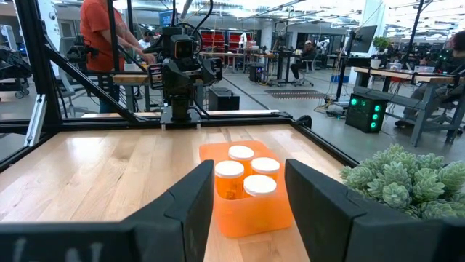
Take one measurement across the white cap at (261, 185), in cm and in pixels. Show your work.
Physical size ≈ 4.5 cm
Opposite edges: (243, 185), (276, 185)
Apparent size = 276 − 243 = 33 px
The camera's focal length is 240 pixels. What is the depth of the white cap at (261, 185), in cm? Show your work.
Distance from the camera = focal length × physical size ÷ apparent size = 240 × 4.5 ÷ 33 = 32.7 cm
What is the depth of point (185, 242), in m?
0.062
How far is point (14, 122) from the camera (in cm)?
67.1
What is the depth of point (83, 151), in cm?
56.7
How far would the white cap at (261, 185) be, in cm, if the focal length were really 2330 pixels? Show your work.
Distance from the camera = focal length × physical size ÷ apparent size = 2330 × 4.5 ÷ 33 = 317.7 cm
